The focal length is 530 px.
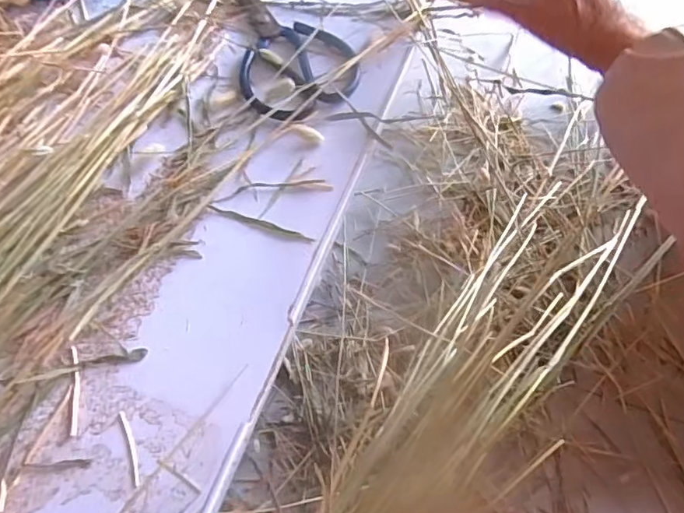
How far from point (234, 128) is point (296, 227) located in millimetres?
104

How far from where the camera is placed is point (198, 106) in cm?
44.0

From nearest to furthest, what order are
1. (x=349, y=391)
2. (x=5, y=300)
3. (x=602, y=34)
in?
1. (x=602, y=34)
2. (x=5, y=300)
3. (x=349, y=391)

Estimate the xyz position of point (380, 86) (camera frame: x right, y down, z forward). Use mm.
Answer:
(32, -142, 437)

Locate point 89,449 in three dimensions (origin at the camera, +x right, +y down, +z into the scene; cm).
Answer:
(-15.6, 11.9, 33.2)

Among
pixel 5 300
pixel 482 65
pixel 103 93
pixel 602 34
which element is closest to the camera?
pixel 602 34

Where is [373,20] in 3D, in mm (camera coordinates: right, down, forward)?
(29, -213, 470)

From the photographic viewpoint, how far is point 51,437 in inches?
13.22

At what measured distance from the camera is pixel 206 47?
0.465 meters

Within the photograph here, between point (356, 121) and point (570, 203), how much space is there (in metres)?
0.600

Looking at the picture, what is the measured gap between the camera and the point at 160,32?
47.9 cm

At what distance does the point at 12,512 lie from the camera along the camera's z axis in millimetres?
319

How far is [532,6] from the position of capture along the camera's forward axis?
0.352 metres

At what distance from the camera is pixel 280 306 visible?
1.185 ft

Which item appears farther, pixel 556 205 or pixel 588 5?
pixel 556 205

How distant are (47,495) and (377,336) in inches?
22.06

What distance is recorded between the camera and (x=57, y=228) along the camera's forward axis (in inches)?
15.54

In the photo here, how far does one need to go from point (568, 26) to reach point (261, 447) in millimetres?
676

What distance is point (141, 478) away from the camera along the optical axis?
0.322 meters

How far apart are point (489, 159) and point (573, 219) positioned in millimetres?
172

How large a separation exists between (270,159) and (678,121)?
27.1cm

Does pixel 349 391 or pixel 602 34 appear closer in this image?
pixel 602 34

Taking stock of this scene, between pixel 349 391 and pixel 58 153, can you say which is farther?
pixel 349 391
